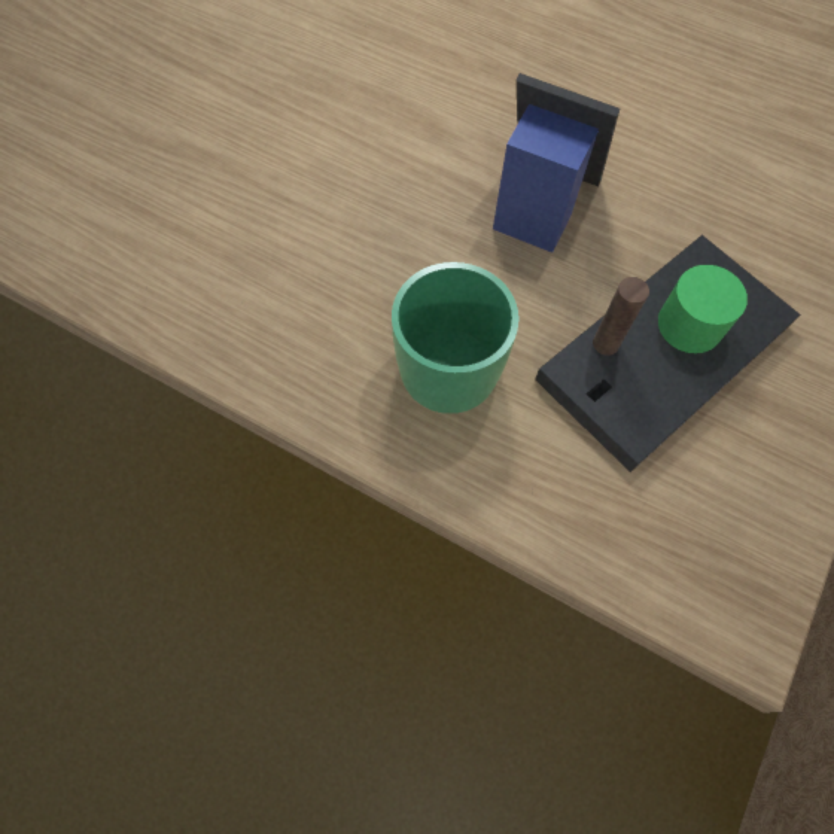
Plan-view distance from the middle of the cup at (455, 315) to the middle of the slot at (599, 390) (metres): 0.11 m
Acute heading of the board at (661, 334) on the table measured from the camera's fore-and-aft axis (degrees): 48 degrees
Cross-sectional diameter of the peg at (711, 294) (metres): 0.05 m
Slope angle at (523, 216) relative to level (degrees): 90 degrees
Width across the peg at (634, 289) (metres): 0.02 m
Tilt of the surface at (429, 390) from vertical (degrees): 4 degrees
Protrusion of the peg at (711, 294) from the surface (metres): 0.04 m
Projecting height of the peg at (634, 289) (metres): 0.07 m
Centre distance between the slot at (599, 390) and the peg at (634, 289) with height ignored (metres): 0.04 m
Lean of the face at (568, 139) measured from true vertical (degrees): 90 degrees
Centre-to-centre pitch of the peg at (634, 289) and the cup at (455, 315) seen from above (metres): 0.11 m
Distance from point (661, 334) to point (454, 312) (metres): 0.15 m
